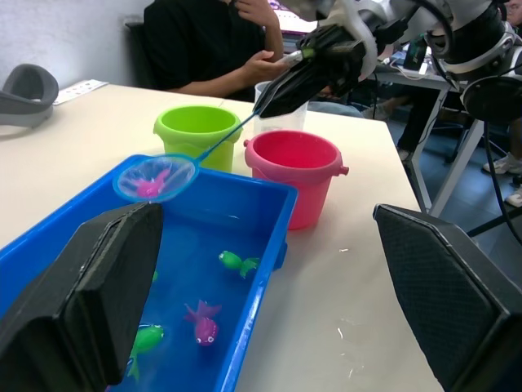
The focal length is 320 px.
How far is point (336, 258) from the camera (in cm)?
37.2
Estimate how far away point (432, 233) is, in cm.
7.2
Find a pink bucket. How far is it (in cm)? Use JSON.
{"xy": [299, 159], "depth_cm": 44.5}
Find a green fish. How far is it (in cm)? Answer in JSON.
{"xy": [231, 260], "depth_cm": 31.4}
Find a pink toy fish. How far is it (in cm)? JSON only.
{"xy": [205, 330], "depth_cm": 25.4}
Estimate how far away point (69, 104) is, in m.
0.78
